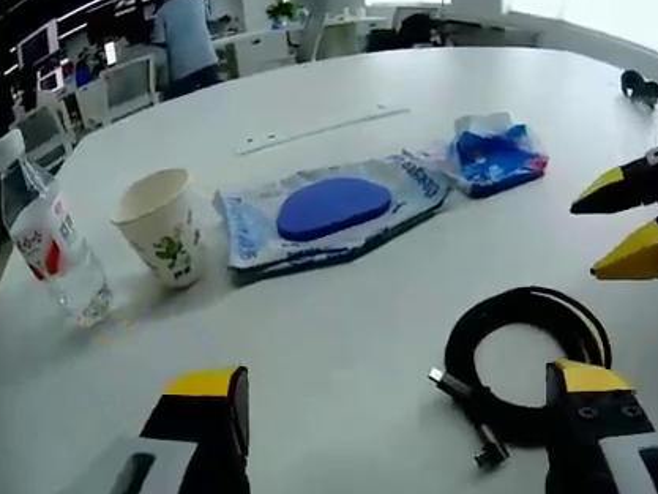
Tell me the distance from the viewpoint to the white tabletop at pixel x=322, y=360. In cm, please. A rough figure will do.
20cm
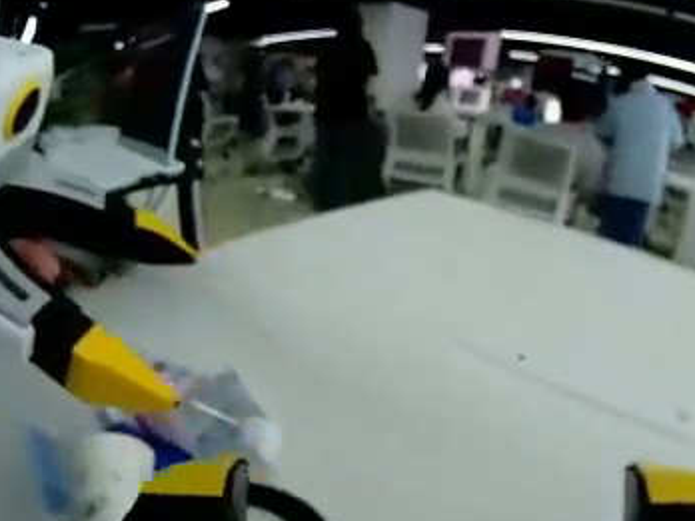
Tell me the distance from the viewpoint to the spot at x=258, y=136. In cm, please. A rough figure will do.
432cm
